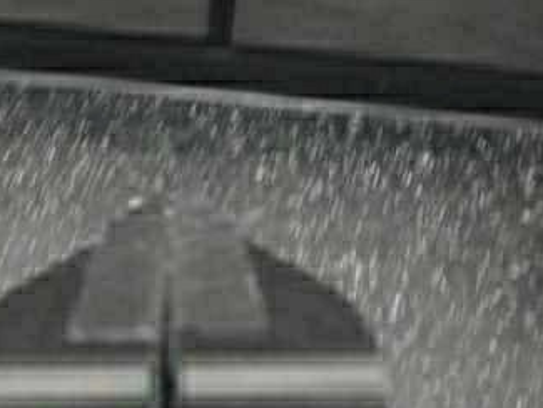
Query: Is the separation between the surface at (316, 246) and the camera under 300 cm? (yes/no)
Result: yes
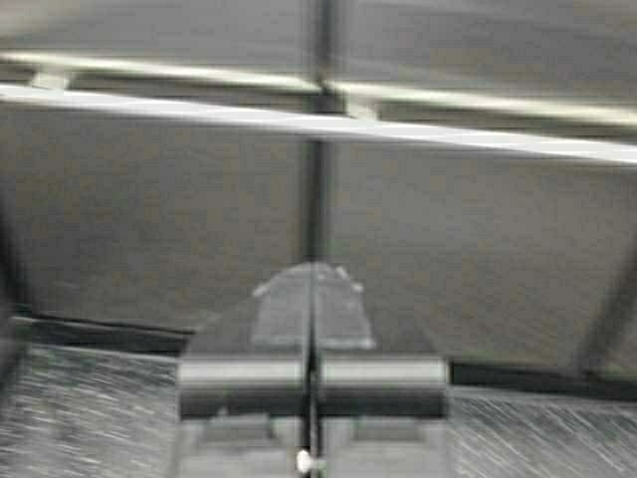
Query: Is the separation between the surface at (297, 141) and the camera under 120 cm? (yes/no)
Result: yes
